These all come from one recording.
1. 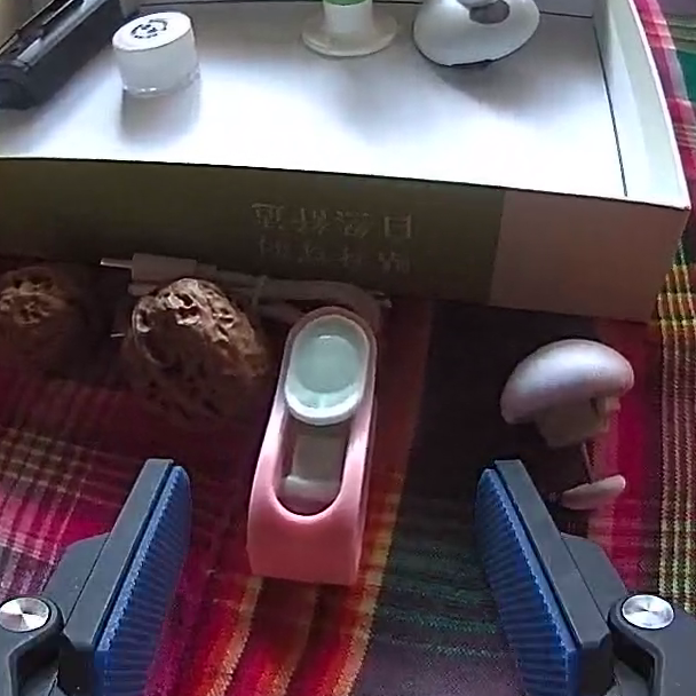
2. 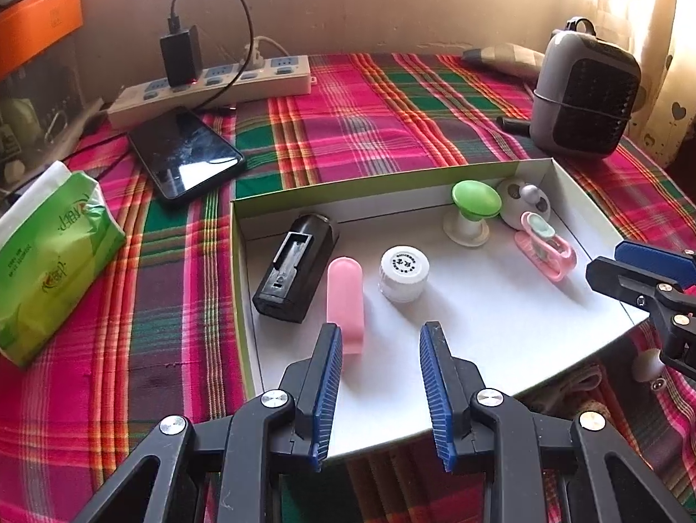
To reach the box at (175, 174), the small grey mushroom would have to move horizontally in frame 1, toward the left.
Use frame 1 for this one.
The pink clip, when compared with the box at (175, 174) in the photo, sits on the right.
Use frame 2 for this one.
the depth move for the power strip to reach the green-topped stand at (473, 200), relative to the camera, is closer
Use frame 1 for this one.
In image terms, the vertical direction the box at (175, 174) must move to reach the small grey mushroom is down.
